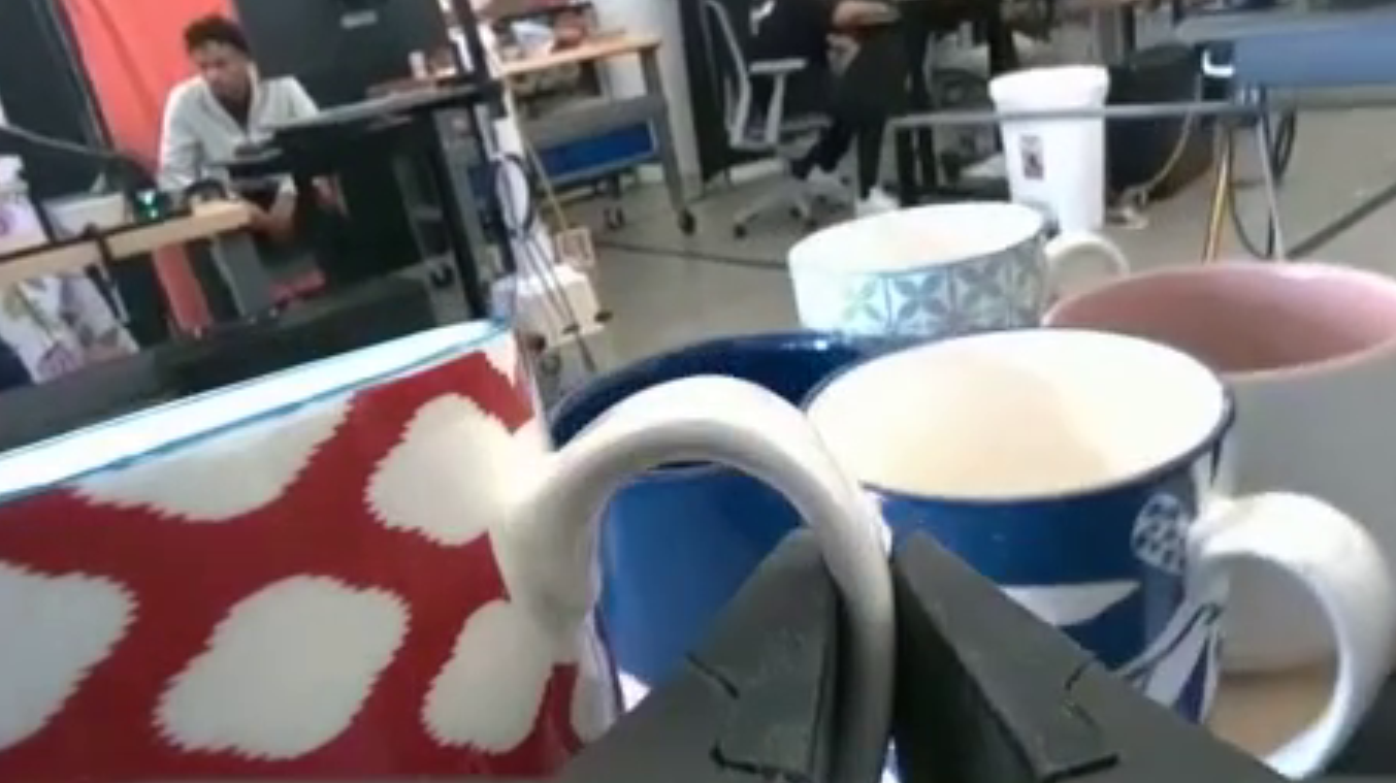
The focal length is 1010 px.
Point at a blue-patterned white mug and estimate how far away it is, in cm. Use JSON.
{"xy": [933, 270], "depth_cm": 28.8}
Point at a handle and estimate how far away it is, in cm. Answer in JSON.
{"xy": [691, 419], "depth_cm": 8.9}
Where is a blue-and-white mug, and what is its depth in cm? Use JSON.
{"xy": [1029, 441], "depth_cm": 18.5}
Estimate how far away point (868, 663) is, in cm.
9.0
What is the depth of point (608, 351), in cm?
304.0
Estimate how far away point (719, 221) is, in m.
4.117
